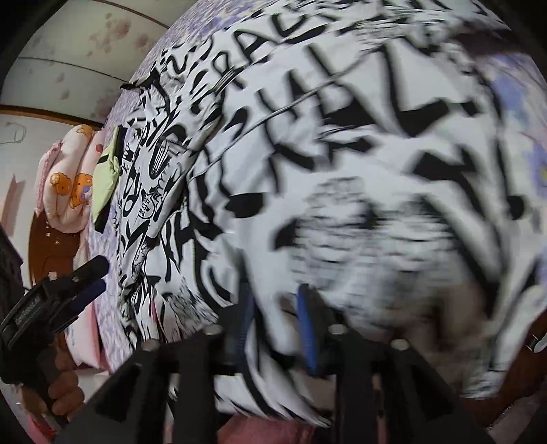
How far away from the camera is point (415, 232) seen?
0.096 metres

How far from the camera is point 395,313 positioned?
0.098m

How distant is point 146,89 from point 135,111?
8.0 cm

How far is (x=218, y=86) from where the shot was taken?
0.750 ft

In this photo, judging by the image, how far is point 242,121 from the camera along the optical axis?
191mm

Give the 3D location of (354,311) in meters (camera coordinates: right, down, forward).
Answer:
(0.048, 0.046, 0.114)

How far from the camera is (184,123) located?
10.18 inches

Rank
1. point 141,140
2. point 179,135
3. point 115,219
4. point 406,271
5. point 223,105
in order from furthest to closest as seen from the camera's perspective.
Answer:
1. point 115,219
2. point 141,140
3. point 179,135
4. point 223,105
5. point 406,271

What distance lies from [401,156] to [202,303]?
0.213 meters

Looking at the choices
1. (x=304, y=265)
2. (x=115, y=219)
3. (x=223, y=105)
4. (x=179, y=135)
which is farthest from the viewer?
(x=115, y=219)

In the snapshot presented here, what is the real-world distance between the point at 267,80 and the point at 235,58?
0.115 m

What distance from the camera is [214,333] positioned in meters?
0.078

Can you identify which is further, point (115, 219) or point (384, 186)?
point (115, 219)

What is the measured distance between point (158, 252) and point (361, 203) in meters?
0.272

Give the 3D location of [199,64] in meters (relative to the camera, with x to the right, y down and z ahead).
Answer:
(-0.132, -0.300, 0.262)

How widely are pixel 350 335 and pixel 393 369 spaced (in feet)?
0.079

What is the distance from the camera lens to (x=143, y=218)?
302mm

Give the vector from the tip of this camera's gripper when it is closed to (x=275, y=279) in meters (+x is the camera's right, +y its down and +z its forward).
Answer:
(0.000, -0.002, 0.027)

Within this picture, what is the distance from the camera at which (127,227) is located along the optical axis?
0.346 metres

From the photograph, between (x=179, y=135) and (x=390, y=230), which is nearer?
(x=390, y=230)

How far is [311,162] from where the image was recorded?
0.472 feet

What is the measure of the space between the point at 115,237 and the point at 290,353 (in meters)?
0.549

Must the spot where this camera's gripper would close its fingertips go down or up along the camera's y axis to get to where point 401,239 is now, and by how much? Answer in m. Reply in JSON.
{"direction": "up", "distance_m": 0.034}

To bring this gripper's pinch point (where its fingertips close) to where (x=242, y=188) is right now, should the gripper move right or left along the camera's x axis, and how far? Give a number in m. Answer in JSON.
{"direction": "left", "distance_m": 0.029}

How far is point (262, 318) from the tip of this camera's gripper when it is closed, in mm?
43

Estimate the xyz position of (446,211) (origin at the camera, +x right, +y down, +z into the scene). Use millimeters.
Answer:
(93, -13, 85)
